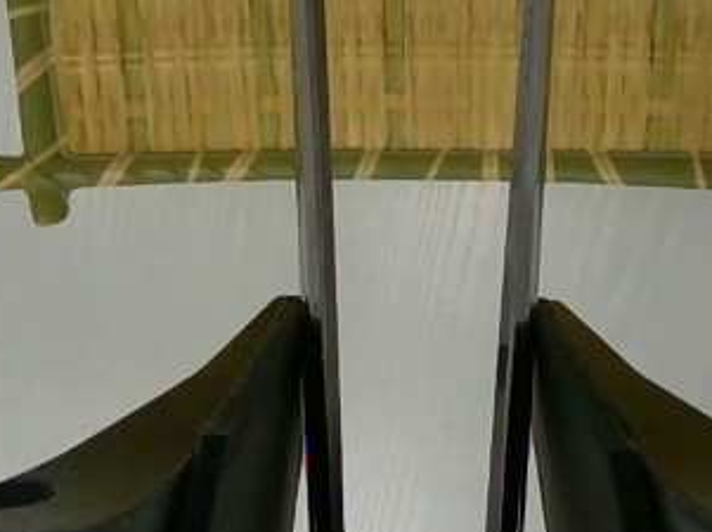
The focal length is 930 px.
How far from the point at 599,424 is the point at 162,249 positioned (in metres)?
0.205

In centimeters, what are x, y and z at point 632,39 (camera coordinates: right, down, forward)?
(7.0, -5.8, 22.7)

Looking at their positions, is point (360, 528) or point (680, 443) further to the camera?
point (360, 528)

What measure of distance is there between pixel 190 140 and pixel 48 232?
0.200ft

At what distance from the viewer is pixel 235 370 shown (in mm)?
112

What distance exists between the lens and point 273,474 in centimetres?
11.0

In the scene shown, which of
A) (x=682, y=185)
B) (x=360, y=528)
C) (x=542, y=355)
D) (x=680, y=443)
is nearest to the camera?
(x=680, y=443)

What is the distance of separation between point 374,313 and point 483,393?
44 millimetres

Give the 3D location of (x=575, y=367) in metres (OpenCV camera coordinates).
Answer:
(0.026, 0.012, 0.109)

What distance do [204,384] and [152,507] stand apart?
0.039m

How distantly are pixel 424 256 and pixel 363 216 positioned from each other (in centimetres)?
2.2

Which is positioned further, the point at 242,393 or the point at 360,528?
the point at 360,528

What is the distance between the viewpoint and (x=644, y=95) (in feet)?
0.759

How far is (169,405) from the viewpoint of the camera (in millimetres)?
102

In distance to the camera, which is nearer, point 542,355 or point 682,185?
point 542,355

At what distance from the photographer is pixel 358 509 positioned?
0.319 m

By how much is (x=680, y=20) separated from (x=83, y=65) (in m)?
0.153

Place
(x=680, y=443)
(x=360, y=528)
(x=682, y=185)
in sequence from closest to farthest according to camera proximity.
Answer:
(x=680, y=443) < (x=682, y=185) < (x=360, y=528)

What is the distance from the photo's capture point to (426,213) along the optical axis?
264 mm

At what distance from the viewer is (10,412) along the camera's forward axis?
315 mm

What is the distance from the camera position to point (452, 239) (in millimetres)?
267

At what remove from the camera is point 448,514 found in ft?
1.037

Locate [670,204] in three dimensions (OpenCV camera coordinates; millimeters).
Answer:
(89, -17, 254)
